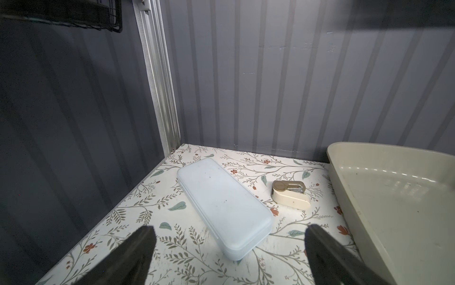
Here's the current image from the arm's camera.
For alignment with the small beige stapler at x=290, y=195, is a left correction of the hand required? no
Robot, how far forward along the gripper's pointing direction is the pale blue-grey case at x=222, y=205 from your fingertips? 0.127 m
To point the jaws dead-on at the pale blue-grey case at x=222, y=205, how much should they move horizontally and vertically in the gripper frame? 0.008 m left and 0.114 m down
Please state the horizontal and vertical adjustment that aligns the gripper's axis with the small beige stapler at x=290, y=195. 0.113 m right and 0.120 m down
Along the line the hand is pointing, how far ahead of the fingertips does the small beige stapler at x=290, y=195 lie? 0.153 m
